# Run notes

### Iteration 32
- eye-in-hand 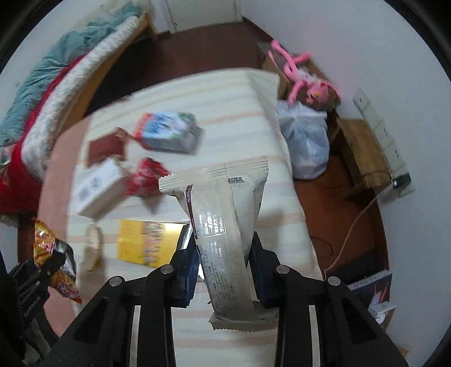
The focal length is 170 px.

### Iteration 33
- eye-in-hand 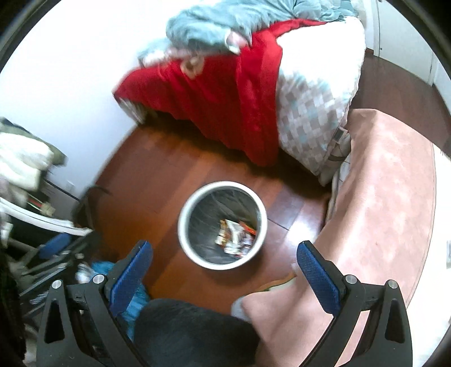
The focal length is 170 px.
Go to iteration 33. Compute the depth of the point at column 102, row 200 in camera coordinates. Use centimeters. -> It's about 113.7 cm away.
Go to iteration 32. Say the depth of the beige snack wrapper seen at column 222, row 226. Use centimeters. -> I'd say 8.3 cm.
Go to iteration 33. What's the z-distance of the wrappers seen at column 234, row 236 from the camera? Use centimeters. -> Roughly 59.5 cm from the viewpoint.
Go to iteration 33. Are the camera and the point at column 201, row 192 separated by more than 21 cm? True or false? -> True.
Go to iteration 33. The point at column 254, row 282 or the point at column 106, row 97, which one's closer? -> The point at column 254, row 282, by the look of it.
